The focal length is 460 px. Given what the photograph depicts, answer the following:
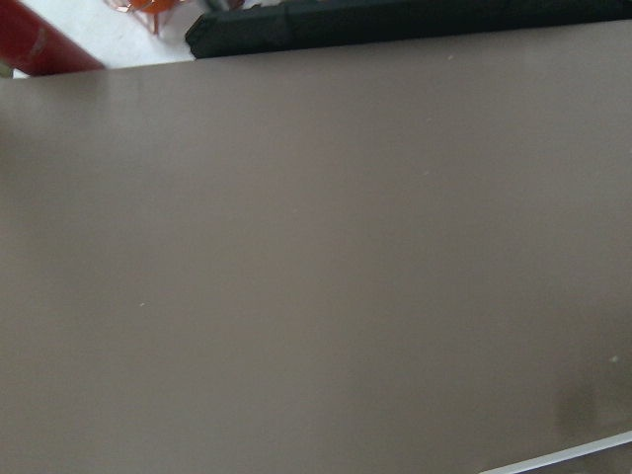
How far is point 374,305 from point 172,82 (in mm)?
286

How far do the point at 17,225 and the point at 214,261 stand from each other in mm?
210

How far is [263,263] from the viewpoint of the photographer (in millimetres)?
422

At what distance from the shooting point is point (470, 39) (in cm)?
40.7

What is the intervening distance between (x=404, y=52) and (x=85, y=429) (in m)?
0.462

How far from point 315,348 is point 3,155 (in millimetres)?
370

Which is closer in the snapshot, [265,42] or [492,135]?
[492,135]

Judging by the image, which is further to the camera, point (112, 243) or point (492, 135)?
point (112, 243)

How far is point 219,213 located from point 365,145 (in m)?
0.149

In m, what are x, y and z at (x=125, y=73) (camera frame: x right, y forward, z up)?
(-0.187, 0.451, 0.163)

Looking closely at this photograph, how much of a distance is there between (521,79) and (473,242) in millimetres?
148

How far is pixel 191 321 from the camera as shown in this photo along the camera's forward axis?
1.406 feet

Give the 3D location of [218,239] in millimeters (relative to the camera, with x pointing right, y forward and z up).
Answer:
(-91, 429, 0)

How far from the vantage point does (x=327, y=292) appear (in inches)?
16.25

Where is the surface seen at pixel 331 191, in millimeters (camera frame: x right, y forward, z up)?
(13, 417, 44)

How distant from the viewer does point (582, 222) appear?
1.269 feet

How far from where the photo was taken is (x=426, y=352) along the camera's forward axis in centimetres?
39.8

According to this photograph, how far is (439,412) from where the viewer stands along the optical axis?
1.293ft

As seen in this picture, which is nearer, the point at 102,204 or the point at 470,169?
the point at 470,169

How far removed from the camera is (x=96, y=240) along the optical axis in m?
0.446

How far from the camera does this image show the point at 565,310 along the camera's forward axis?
1.262ft
